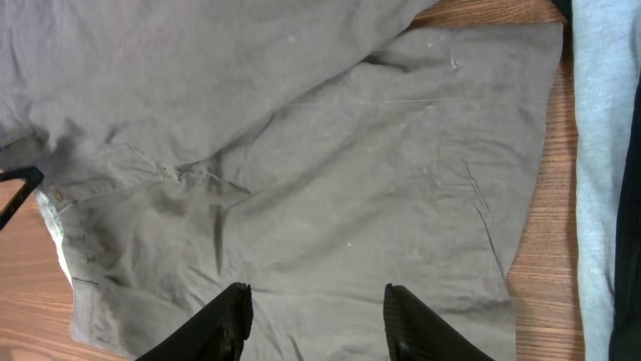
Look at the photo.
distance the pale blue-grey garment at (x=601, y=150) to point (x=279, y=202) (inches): 9
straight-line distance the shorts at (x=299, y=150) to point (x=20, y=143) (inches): 14
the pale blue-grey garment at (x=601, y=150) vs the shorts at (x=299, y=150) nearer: pale blue-grey garment
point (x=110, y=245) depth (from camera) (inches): 14
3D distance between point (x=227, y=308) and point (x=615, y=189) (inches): 9
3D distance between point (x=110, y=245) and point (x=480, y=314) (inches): 15
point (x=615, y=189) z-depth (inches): 7
